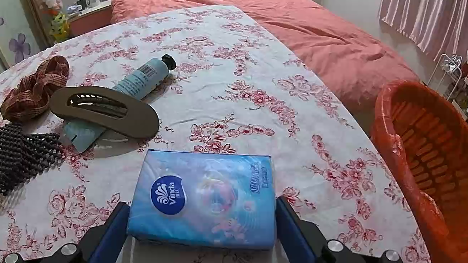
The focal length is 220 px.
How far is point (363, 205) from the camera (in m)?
0.113
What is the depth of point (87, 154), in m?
0.151
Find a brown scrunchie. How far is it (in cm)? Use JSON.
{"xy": [26, 101], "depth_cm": 16.3}
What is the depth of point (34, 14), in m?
1.356
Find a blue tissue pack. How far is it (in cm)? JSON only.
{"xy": [189, 198], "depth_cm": 10.5}
